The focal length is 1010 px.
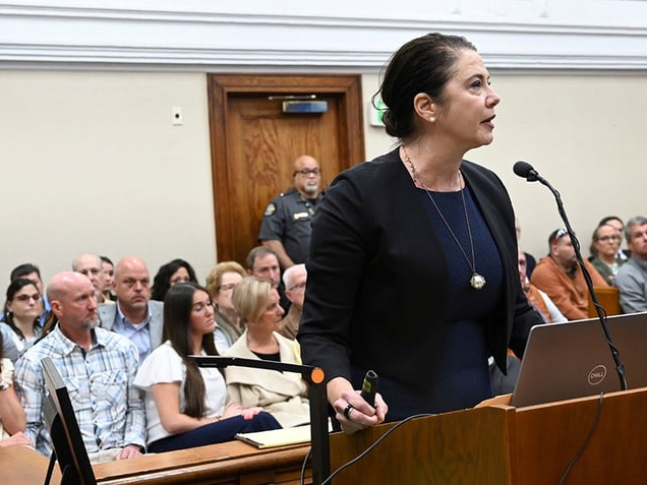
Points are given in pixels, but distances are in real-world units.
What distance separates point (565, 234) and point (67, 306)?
3.75m

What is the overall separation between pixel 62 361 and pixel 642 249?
436 cm

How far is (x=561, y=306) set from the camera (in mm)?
6406

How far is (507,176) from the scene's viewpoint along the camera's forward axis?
7.77m

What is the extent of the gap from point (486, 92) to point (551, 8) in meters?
6.30

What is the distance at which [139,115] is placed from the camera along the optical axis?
6.61m

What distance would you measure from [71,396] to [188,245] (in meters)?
3.00

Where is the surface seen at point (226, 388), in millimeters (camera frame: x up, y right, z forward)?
(-573, -380, 3971)

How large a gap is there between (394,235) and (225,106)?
16.8ft

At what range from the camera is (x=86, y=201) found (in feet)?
21.0

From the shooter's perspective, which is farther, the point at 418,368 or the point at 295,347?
the point at 295,347

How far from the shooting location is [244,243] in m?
6.99

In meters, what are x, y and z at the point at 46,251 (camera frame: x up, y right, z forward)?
(-0.06, -1.71, 6.27)

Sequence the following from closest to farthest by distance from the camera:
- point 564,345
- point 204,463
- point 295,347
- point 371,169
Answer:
point 564,345 < point 371,169 < point 204,463 < point 295,347

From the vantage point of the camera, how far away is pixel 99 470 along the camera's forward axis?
7.79ft

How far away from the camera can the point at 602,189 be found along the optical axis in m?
8.18

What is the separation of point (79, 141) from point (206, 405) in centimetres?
304

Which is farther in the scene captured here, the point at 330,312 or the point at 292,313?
the point at 292,313

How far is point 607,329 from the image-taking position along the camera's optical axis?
5.61ft

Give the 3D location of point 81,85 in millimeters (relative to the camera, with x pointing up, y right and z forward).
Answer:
(992, -1530, 6443)

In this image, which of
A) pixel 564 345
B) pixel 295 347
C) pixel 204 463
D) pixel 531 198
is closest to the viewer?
pixel 564 345

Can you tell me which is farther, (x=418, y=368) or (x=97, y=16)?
(x=97, y=16)

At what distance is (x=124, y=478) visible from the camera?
2.30 metres
